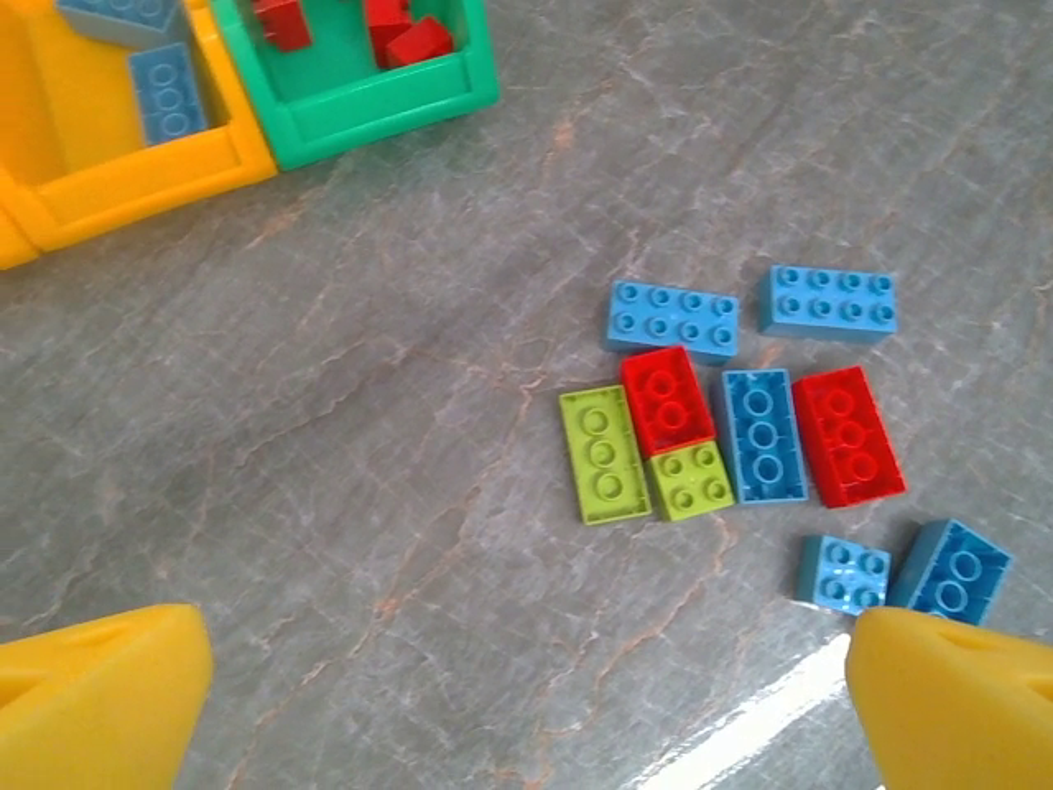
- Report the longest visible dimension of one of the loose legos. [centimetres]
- The object referred to as one of the loose legos is roughly 6.4 cm long.
